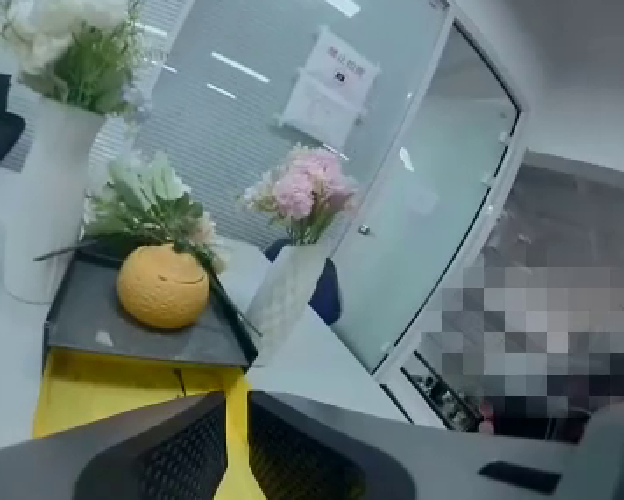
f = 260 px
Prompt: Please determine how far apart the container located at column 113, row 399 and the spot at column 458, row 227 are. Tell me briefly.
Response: 208.7 centimetres

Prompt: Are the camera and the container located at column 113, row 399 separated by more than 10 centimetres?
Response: Yes.

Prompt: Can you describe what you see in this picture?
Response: Black gripper jaws are in front of a white table with flower arrangements in white vases and a round orange object on a dark and yellow tray-like item, with frosted glass panels behind.

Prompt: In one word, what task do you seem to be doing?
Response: Grasping

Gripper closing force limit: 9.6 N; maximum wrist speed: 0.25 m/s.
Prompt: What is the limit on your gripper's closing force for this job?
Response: The closing force limit is 9.6 N.

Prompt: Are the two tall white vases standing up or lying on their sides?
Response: They are standing up.

